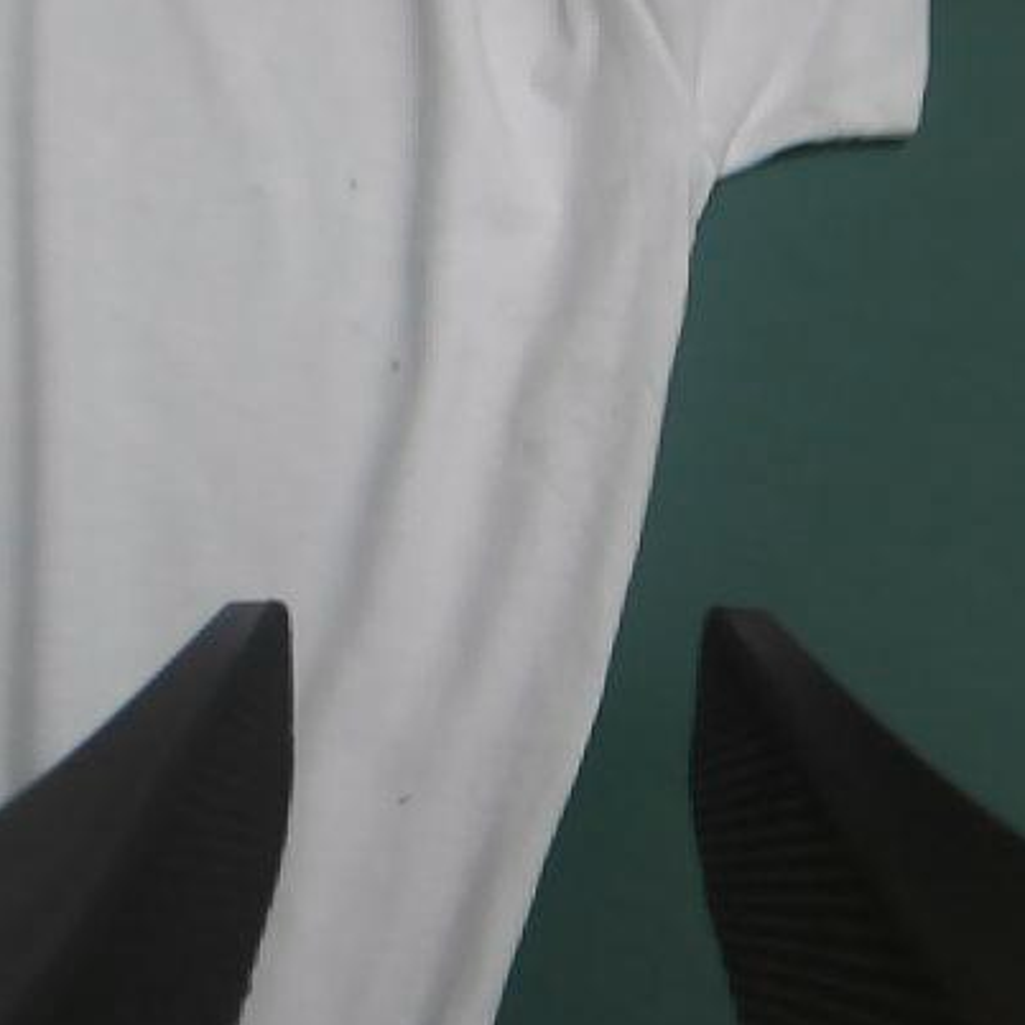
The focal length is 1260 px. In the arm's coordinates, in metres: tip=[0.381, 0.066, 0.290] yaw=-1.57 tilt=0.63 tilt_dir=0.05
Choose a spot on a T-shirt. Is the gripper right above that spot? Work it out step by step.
T-shirt: pixel (184, 200)
Where the gripper would land: (502, 705)
Error right in the image ≈ -0.091 m
Error up in the image ≈ 0.134 m
Image right, in the arm's axes = (cos(yaw), sin(yaw)) = (cos(-1.57), sin(-1.57)) = (0.001, -1.000)
Image up, in the arm's axes = (-sin(yaw), cos(yaw)) = (1.000, 0.001)
Move = error right × image right + error up × image up = -0.091 × (0.001, -1.000) + 0.134 × (1.000, 0.001) = (0.134, 0.091) m
New position = tip + move = (0.381, 0.066) + (0.134, 0.091) = (0.515, 0.157) m
Length of the move = √(0.134² + 0.091²) = 0.162 m
Lined up (within 0.02 m)? 0.162 ≥ 0.02, so no
